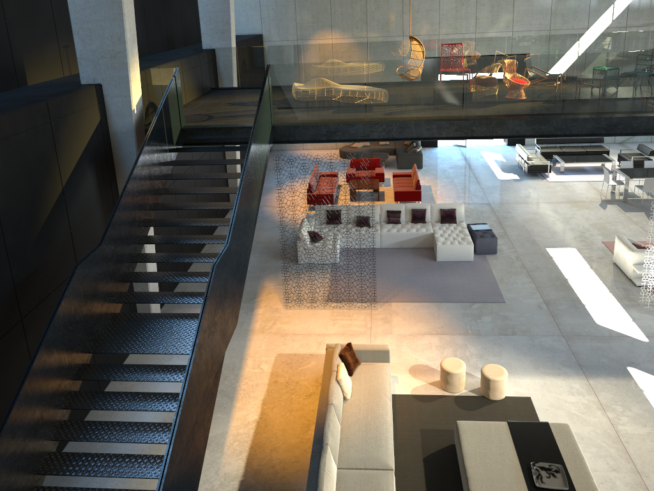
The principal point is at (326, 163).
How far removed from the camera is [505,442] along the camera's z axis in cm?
728

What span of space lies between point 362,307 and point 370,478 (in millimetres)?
4669

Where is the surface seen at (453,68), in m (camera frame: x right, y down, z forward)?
(3.37, -2.55, 14.99)

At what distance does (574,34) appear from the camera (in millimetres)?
25347

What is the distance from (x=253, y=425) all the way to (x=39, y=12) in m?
7.80

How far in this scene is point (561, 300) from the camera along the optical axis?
11.3m

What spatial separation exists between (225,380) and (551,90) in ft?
31.6

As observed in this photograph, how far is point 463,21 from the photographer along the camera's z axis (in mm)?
21729

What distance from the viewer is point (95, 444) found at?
8.11 metres

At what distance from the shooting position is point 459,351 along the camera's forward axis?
32.3 ft

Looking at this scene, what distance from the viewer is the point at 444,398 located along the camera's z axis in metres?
8.70

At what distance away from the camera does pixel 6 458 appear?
551cm

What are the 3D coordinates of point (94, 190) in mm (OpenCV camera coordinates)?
(-3751, 439, 9031)

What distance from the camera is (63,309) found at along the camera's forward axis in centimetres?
655

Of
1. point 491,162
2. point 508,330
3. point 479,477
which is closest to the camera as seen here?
point 479,477

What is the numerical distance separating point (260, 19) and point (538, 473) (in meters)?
19.0

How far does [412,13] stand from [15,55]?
15.7 metres

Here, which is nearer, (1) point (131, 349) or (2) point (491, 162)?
(1) point (131, 349)

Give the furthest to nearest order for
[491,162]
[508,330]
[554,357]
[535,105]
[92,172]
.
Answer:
[491,162]
[535,105]
[508,330]
[554,357]
[92,172]

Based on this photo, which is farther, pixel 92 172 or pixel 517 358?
pixel 517 358

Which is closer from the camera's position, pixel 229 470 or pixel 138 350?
pixel 138 350

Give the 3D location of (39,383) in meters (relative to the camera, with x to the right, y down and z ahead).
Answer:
(-3.11, 2.39, 6.07)

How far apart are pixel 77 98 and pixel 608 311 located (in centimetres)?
1030
